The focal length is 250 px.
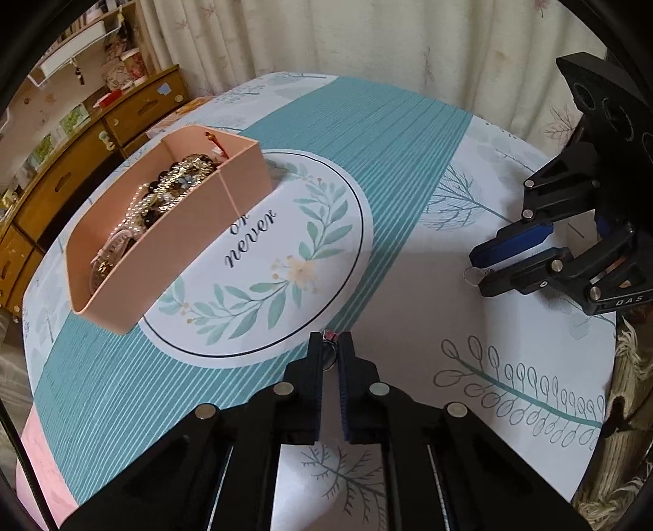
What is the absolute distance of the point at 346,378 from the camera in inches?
3.40

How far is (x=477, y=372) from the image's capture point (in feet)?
0.380

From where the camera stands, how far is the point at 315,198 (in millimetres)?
185

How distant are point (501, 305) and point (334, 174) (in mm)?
163

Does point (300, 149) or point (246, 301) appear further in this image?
point (300, 149)

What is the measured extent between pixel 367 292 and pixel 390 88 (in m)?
0.352

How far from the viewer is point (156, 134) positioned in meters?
0.547

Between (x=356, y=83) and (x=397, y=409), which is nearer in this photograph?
(x=397, y=409)

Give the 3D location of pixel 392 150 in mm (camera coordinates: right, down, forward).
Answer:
(64, -120, 212)

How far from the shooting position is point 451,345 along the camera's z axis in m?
0.125

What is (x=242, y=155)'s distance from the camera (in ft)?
0.485

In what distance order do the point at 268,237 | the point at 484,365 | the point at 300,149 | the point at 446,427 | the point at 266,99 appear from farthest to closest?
the point at 266,99
the point at 300,149
the point at 268,237
the point at 484,365
the point at 446,427

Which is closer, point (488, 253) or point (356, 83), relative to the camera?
point (488, 253)

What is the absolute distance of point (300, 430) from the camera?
0.221 feet

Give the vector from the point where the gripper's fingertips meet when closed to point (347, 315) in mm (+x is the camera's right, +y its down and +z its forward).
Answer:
(13, -13, 9)

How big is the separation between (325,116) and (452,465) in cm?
32.3

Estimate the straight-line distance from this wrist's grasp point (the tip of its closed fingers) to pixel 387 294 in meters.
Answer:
0.046

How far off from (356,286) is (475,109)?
381 mm

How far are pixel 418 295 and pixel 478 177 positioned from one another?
0.477ft

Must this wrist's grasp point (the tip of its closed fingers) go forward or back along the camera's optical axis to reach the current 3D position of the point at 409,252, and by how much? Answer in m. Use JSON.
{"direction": "forward", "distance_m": 0.025}

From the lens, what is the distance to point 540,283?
0.322 ft

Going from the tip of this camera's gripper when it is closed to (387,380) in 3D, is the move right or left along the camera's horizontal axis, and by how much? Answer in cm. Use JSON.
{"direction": "right", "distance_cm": 3.3}

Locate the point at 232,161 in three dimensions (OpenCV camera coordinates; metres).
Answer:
(-0.061, -0.076, 0.145)

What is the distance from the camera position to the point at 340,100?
28.0cm

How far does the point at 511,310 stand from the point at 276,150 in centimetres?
24.3

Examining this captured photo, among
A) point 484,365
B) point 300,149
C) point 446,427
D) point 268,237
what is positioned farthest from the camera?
point 300,149

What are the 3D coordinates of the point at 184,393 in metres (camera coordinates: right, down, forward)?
(-0.084, 0.070, 0.121)
